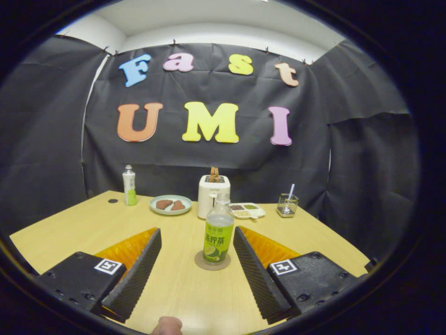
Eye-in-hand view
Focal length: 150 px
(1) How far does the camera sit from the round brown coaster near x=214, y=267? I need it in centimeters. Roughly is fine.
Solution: Close to 29 centimeters.
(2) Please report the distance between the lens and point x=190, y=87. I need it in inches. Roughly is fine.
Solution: About 34 inches from the camera.
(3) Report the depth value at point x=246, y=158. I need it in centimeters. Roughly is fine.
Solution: That's 93 centimeters.
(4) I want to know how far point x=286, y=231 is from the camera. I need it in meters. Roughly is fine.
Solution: Depth: 0.51 meters.
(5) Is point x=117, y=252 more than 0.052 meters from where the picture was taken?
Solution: yes
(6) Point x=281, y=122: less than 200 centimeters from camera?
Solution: yes
